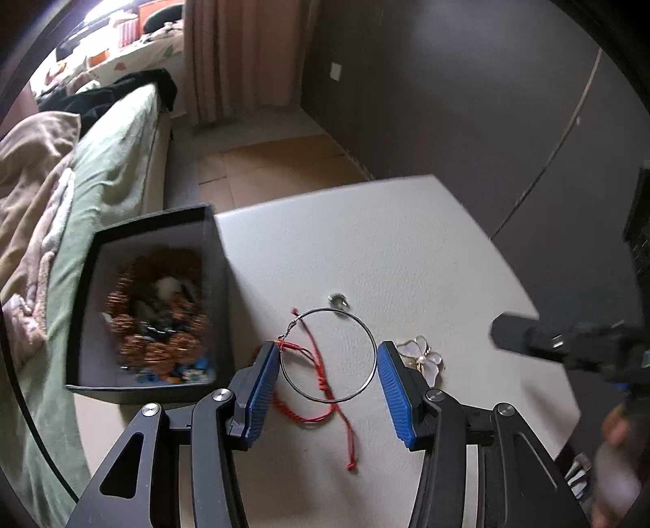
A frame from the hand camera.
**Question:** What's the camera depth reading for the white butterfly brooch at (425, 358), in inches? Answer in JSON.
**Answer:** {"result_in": 6.7}

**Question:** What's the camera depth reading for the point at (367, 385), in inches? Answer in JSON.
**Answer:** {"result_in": 6.2}

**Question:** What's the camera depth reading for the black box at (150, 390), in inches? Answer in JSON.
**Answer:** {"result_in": 3.4}

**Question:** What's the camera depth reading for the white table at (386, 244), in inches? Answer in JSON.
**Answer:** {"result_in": 8.7}

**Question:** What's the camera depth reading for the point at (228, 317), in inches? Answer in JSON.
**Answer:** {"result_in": 6.5}

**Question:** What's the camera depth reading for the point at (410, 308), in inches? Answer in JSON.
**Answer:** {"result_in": 7.5}

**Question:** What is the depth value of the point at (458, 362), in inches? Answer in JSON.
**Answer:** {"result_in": 6.7}

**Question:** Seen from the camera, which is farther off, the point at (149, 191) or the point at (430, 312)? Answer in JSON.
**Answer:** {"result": "point at (149, 191)"}

